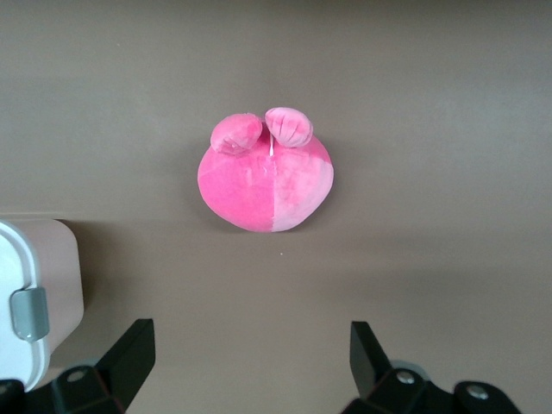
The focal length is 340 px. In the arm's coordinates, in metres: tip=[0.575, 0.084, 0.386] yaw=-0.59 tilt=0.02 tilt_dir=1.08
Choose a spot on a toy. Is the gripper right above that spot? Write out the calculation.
Toy: pixel (265, 172)
Going straight down, the gripper lands at: (269, 222)
Error right in the picture ≈ -0.002 m
Error up in the picture ≈ 0.078 m
Picture right, in the arm's axes = (cos(yaw), sin(yaw)) = (cos(-0.59), sin(-0.59)) = (0.831, -0.556)
Picture up, in the arm's axes = (-sin(yaw), cos(yaw)) = (0.556, 0.831)
Move = error right * picture right + error up * picture up = -0.002 * (0.831, -0.556) + 0.078 * (0.556, 0.831) = (0.042, 0.066) m
Target = tip + move = (0.575, 0.084) + (0.042, 0.066) = (0.617, 0.150) m
Distance to move = sqrt(0.042^2 + 0.066^2) = 0.078 m
Lined up (within 0.02 m)? 0.078 >= 0.02, so no
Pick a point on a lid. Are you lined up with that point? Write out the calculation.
Lid: pixel (23, 312)
Going straight down, the gripper lands at: (269, 222)
Error right in the picture ≈ -0.296 m
Error up in the picture ≈ -0.085 m
Picture right, in the arm's axes = (cos(yaw), sin(yaw)) = (cos(-0.59), sin(-0.59)) = (0.831, -0.556)
Picture up, in the arm's axes = (-sin(yaw), cos(yaw)) = (0.556, 0.831)
Move = error right * picture right + error up * picture up = -0.296 * (0.831, -0.556) + (-0.085) * (0.556, 0.831) = (-0.293, 0.094) m
Target = tip + move = (0.575, 0.084) + (-0.293, 0.094) = (0.282, 0.178) m
Distance to move = sqrt((-0.293)^2 + 0.094^2) = 0.308 m
Lined up (within 0.02 m)? 0.308 >= 0.02, so no
